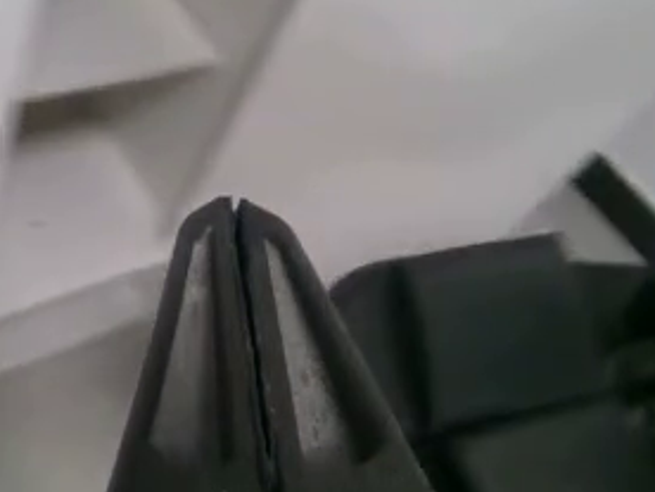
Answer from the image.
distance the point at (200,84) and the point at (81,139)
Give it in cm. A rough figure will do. 16 cm
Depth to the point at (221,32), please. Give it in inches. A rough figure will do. 19 in
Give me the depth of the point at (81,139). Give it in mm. 613 mm
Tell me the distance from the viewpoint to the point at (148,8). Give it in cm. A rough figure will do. 49 cm
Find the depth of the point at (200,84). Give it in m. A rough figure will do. 0.51 m
